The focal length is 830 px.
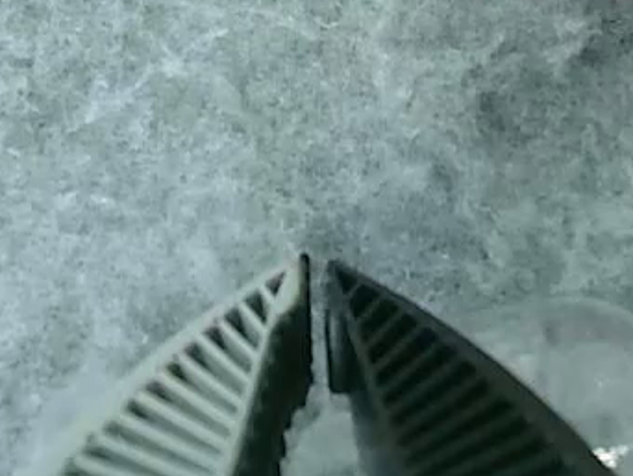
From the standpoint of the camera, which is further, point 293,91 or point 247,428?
point 293,91

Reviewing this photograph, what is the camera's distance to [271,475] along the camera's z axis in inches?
4.34

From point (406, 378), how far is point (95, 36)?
0.317 feet

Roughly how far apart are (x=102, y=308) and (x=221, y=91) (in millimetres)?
46

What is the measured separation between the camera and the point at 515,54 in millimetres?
162

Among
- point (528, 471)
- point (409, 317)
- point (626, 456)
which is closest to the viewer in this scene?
point (528, 471)

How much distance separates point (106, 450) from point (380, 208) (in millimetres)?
76

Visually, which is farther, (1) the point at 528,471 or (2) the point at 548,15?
(2) the point at 548,15

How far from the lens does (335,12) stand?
164 mm

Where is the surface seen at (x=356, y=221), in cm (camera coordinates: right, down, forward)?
(0.8, -0.3, 15.9)

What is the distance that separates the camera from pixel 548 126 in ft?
0.52

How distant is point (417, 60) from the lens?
0.16 metres

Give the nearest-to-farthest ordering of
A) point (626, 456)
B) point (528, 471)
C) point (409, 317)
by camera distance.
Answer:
point (528, 471) < point (409, 317) < point (626, 456)

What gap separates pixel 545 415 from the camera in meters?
0.10

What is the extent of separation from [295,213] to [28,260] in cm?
4.9

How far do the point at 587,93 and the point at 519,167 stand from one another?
2.1cm

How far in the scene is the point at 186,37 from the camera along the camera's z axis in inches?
6.46

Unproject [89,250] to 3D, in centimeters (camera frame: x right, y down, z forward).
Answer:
(-4.2, 0.2, 16.0)

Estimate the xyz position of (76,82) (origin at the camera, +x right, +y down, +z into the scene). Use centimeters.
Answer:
(-4.6, -3.0, 16.4)

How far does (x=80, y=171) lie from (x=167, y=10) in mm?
35

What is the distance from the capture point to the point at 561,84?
161 millimetres

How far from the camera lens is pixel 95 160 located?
0.531 feet

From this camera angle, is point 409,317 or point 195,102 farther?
point 195,102
